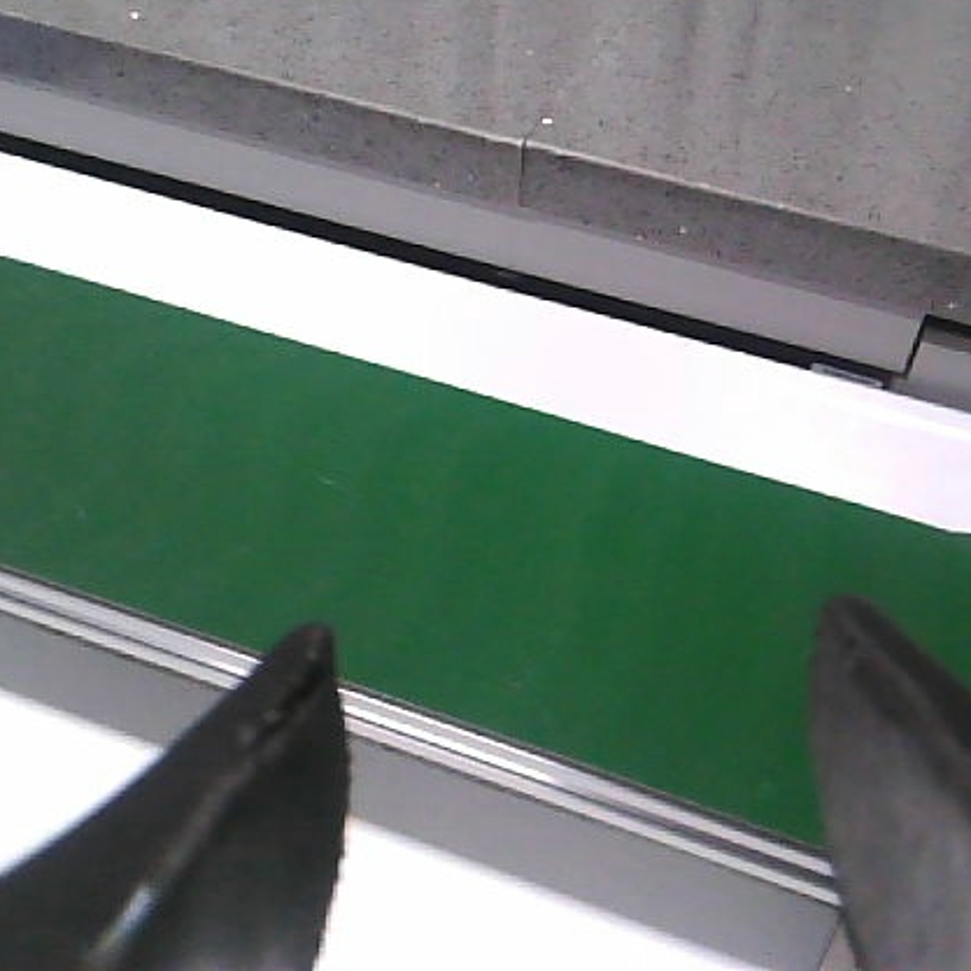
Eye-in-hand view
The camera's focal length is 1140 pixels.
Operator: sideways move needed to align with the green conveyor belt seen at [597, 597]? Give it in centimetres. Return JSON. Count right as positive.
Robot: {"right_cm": 0.6}
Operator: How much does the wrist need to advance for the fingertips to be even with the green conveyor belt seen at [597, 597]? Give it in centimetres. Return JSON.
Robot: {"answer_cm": 24.8}
